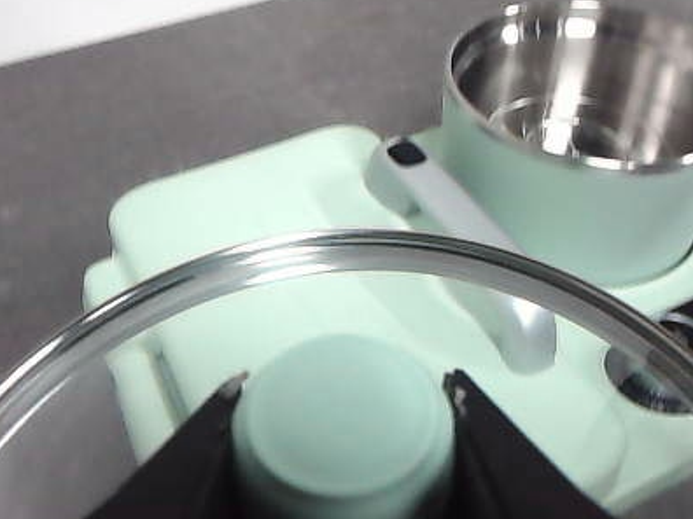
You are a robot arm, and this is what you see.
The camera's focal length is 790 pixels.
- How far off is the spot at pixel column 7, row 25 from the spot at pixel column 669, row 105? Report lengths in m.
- 0.527 metres
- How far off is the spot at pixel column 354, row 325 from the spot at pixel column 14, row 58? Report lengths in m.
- 0.488 metres
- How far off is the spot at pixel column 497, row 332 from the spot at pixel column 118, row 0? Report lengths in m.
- 0.514 metres
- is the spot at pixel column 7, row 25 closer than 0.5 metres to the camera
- No
